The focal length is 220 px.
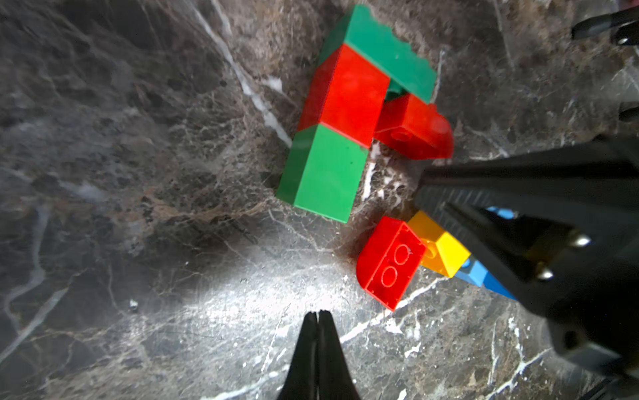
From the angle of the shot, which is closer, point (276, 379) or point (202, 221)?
point (202, 221)

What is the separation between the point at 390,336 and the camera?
181 mm

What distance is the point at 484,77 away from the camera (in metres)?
0.20

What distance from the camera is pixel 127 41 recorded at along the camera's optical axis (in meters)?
0.10

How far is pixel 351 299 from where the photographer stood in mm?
162

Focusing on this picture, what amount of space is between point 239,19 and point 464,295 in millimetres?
277

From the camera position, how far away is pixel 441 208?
12.5 cm

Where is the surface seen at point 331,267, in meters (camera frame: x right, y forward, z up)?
(0.012, 0.152, -0.047)

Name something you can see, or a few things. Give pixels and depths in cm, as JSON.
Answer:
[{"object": "blue bricks", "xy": [474, 273], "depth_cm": 16.9}, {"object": "yellow brick", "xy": [442, 248], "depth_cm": 15.0}]

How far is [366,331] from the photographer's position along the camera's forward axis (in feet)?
0.56

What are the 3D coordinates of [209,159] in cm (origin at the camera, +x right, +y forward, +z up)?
(-5.4, 11.6, 1.7)

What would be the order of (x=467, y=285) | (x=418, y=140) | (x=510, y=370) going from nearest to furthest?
(x=418, y=140)
(x=467, y=285)
(x=510, y=370)

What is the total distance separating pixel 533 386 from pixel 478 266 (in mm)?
288

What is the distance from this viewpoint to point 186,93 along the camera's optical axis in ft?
0.36

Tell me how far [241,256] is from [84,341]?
2.91 inches

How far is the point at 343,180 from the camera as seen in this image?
11.3cm

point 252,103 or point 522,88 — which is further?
point 522,88

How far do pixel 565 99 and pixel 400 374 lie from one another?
0.35 meters
